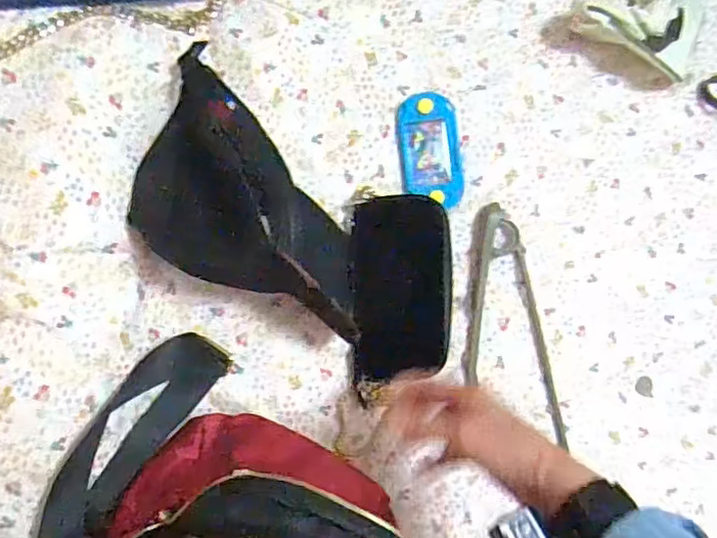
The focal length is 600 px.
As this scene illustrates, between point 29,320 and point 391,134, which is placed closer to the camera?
point 29,320

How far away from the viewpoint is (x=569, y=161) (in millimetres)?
684

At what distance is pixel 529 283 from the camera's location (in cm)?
67.7

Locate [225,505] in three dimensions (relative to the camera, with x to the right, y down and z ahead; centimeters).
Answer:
(-10.7, 19.1, 48.3)

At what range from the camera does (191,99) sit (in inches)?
23.20

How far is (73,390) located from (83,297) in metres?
0.08

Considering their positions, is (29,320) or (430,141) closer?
(29,320)

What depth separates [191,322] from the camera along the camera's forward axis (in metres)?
0.61

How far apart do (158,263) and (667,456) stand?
61.8 centimetres

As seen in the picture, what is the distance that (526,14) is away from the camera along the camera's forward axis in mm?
689

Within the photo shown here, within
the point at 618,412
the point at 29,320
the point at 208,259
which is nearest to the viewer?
the point at 29,320

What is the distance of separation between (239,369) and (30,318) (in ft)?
0.65

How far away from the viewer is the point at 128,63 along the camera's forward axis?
57.0cm

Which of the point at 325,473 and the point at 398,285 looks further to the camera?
the point at 398,285

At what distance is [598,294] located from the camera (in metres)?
0.69

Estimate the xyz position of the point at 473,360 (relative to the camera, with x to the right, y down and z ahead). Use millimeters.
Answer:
(127, 102, 665)

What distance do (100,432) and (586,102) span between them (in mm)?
624

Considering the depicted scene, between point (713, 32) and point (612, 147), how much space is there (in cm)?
21.2

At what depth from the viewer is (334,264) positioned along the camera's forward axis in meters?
0.66

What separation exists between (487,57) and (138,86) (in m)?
0.38

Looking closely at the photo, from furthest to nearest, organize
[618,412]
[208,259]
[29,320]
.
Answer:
[618,412] > [208,259] > [29,320]

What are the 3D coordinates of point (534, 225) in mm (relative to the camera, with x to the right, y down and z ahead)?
(199, -49, 677)

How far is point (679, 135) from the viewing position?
2.332 feet
